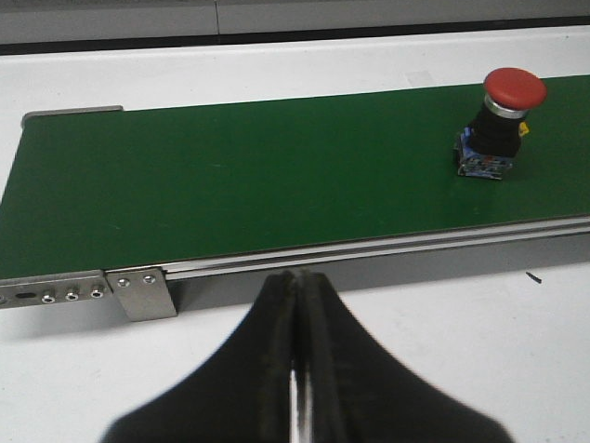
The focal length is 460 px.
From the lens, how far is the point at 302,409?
4.20 inches

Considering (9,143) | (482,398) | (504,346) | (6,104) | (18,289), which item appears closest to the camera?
(18,289)

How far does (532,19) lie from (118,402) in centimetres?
65.3

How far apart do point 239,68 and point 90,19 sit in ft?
0.571

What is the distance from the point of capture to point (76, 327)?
13.49 inches

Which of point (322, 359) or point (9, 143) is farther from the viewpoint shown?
point (9, 143)

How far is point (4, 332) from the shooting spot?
0.337 meters

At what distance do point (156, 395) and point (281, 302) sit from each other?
0.261m

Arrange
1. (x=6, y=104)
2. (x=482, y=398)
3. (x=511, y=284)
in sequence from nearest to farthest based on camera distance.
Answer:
(x=482, y=398) < (x=511, y=284) < (x=6, y=104)

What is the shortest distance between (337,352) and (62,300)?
0.268 metres

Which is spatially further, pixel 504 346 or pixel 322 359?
pixel 504 346

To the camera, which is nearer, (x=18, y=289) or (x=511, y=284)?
(x=18, y=289)

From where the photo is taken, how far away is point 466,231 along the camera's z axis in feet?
1.049

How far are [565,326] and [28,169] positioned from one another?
0.420m

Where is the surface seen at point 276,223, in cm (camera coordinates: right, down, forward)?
(-1.3, 0.2, 31.6)

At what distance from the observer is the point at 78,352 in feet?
1.089

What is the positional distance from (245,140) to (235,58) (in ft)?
0.727

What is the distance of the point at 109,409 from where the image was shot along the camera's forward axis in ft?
1.020

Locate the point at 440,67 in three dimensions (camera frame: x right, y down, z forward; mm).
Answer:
(175, -184, 545)

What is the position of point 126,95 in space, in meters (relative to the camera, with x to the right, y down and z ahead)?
(-0.182, -0.136, 0.493)

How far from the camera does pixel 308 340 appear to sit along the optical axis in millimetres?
87

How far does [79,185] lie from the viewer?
330mm

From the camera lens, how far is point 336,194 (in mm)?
332
